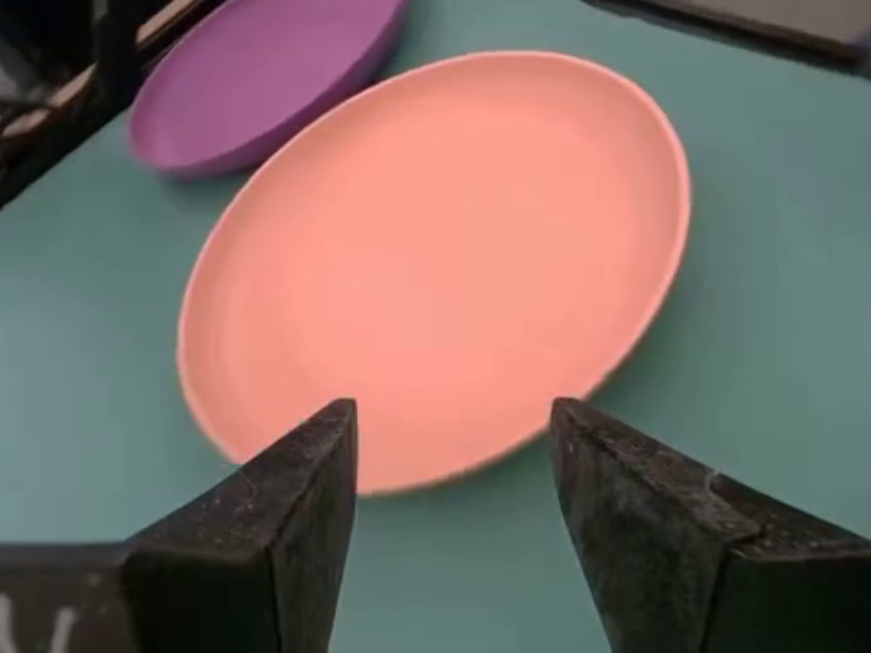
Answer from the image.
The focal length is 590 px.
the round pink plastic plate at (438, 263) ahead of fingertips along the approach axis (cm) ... 13.6
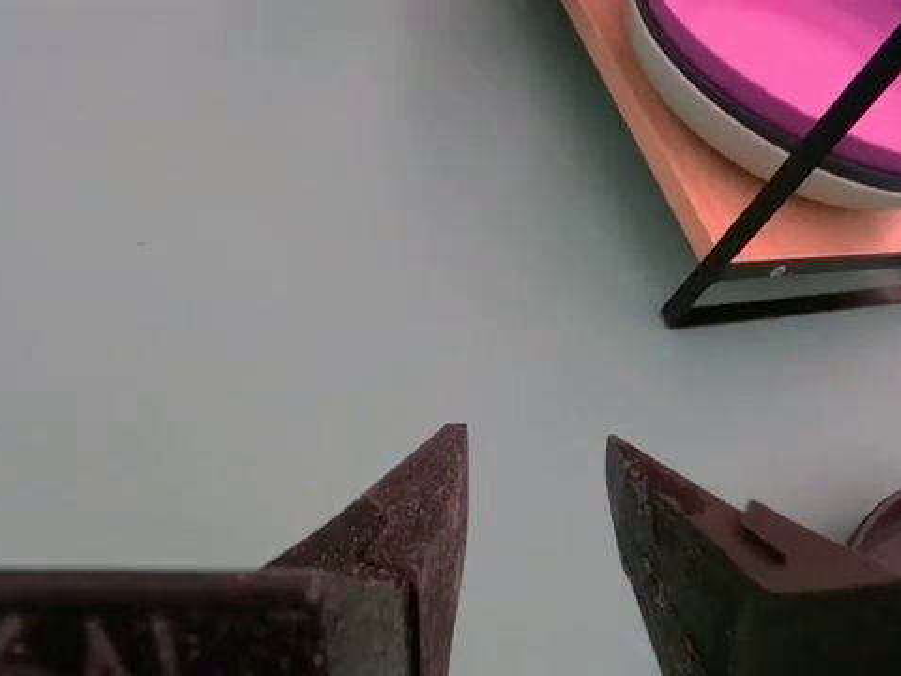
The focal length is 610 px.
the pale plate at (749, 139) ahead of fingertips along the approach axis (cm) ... 17.2
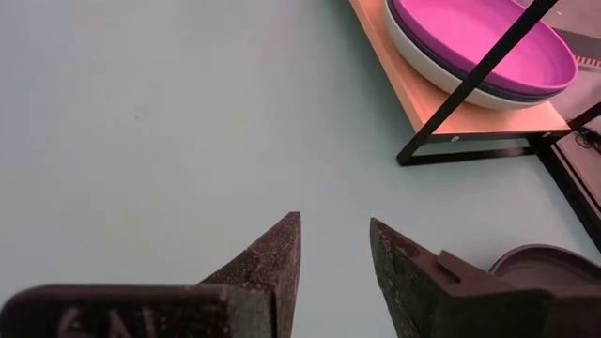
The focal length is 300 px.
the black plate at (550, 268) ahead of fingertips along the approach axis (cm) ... 11.2
